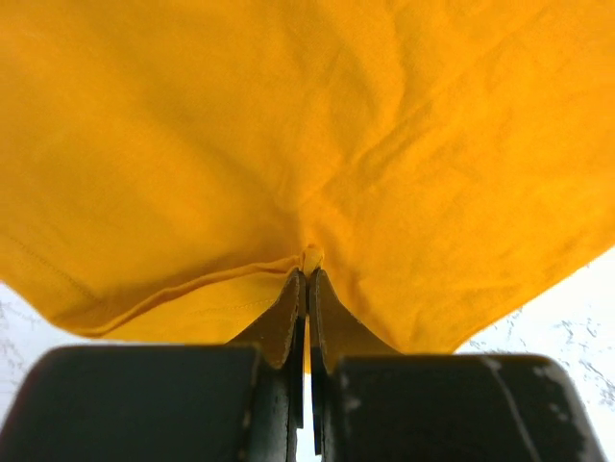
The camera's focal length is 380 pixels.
How far back is the spot at pixel (114, 297) relative to the spot at pixel (412, 59), as seen by the camera?
[1] 8.6 cm
[2] 4.6 cm
[3] 30.5 cm
[4] 16.2 cm

2

dist the yellow t-shirt at (318, 145) to the spot at pixel (412, 59)?
[1] 8.8 cm
[2] 4.6 cm

2

What is the distance between the spot at pixel (559, 220) and the spot at pixel (58, 102), measured point to point?
[1] 42.1 cm
[2] 21.2 cm
[3] 83.7 cm
[4] 10.7 cm

2

